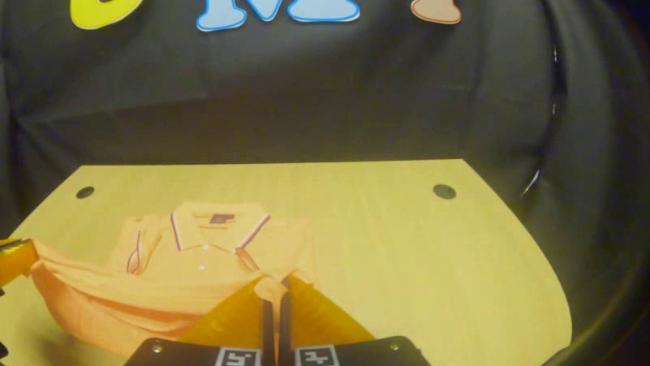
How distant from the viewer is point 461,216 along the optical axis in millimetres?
450

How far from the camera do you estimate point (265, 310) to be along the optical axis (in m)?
0.106

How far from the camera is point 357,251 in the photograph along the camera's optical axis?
38.2 cm

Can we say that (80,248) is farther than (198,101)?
No

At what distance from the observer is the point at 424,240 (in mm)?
402

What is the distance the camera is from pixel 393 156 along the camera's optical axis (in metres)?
0.648

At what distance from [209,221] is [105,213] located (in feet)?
0.801

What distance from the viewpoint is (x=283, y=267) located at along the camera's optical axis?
334 mm

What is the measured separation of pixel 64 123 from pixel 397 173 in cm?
95.1

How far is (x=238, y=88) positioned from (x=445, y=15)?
53.0 cm

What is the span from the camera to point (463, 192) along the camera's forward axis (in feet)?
1.683

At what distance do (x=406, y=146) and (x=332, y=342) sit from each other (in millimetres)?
613

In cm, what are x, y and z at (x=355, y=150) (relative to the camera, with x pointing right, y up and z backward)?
(7.5, 8.8, -62.6)

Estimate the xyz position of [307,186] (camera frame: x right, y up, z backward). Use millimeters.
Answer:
(-35, -8, -518)

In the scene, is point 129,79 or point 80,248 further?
point 129,79

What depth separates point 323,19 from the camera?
43.9 centimetres

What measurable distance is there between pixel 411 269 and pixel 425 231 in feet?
0.310

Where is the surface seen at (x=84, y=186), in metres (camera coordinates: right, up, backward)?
(-0.585, -0.023, -0.437)

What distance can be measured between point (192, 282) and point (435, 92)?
25.87 inches

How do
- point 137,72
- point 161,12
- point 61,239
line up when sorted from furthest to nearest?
1. point 137,72
2. point 161,12
3. point 61,239

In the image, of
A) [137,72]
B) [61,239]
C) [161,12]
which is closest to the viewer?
[61,239]

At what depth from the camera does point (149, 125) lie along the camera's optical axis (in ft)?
1.691

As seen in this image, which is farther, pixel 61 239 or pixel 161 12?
pixel 161 12
